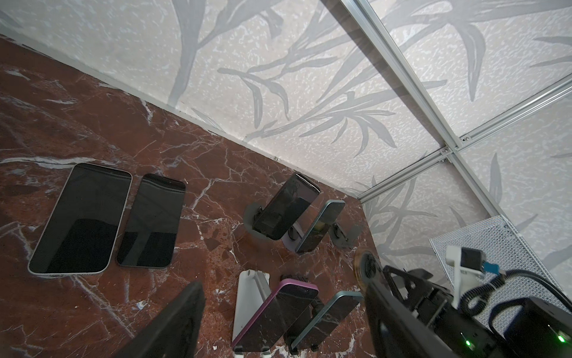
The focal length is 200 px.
<question>How far must I translate sideways so my jaws align with the purple-edged phone near (289, 300) (m)? Use a full sentence.</question>
<answer>The left/right displacement of the purple-edged phone near (289, 300) relative to the tool tip is 0.008 m to the right.</answer>
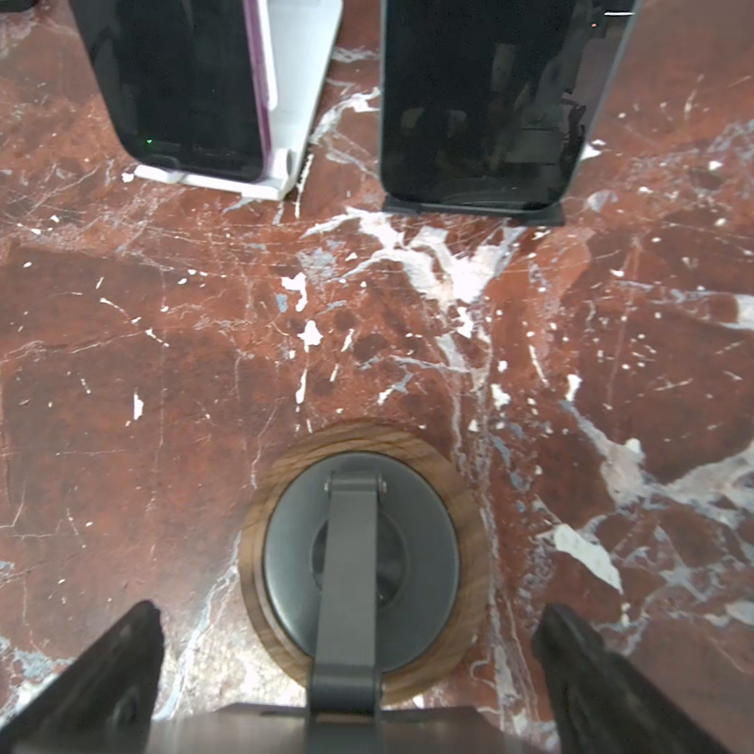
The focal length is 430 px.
<question>How far must I translate sideways so my jaws align with the white stand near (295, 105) (m)? Use a full sentence.</question>
<answer>The left/right displacement of the white stand relative to the tool tip is 0.021 m to the left.</answer>
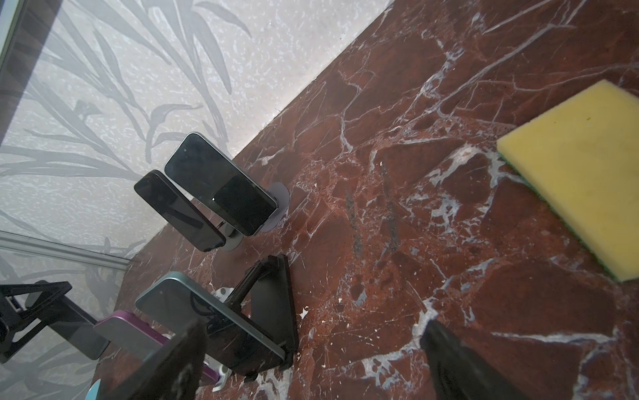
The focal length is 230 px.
<question>How far must I translate sideways so my jaws align with the phone near (198, 165) (m)? Use a full sentence.</question>
<answer>The left/right displacement of the phone near (198, 165) relative to the tool tip is 0.145 m to the left.</answer>
